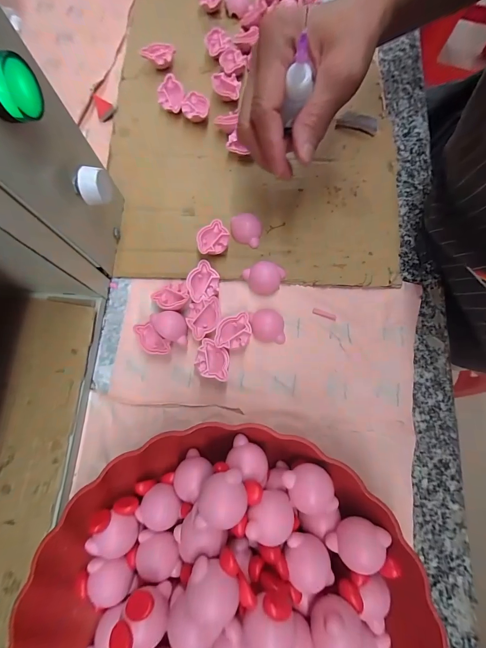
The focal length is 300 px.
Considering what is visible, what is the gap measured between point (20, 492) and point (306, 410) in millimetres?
227

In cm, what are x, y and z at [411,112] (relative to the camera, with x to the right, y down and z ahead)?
(18.2, -22.8, 32.0)

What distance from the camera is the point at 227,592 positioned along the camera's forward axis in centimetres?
16.0

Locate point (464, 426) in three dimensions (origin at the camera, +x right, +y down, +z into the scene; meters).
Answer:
(0.940, 0.435, 1.259)

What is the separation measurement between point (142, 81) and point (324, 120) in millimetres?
248

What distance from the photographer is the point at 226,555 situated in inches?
6.58

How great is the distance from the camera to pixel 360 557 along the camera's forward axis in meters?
0.176

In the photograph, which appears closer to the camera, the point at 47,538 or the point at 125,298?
the point at 47,538

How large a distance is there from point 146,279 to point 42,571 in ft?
0.709

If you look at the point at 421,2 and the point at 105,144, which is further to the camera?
the point at 105,144

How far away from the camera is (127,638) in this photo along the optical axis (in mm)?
168

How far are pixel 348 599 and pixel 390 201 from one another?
1.046 feet

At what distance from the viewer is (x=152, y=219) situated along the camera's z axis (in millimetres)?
285

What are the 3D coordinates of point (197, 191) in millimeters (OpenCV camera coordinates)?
(-45, -131, 292)

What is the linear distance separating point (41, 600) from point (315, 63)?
0.378 m

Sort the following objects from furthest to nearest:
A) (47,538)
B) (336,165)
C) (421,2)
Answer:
(336,165) > (421,2) > (47,538)

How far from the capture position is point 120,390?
0.251 metres

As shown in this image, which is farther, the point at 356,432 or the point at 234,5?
the point at 234,5

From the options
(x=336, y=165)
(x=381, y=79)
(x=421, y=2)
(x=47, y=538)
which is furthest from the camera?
(x=381, y=79)

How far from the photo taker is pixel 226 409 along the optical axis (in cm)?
24.4

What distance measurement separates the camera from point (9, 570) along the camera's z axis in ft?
0.693

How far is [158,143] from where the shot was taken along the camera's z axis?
31.1cm

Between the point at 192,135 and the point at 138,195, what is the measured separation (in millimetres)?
87
